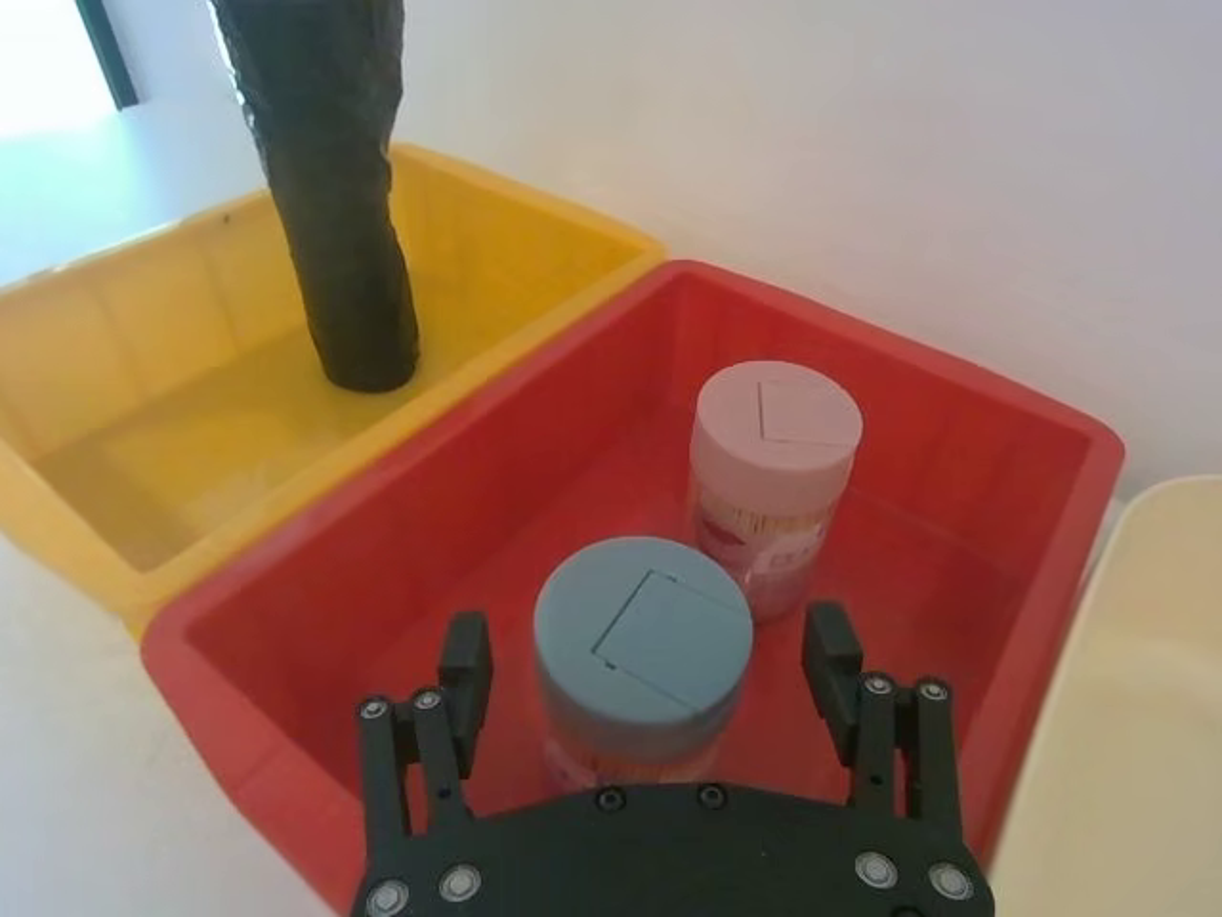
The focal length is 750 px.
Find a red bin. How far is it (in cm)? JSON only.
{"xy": [995, 478], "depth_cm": 26.5}
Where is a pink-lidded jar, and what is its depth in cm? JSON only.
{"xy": [774, 478], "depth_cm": 20.9}
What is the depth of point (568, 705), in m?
0.16
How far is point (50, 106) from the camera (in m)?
0.59
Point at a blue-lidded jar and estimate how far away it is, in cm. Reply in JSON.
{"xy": [640, 658], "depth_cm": 15.8}
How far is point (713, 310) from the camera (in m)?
0.31
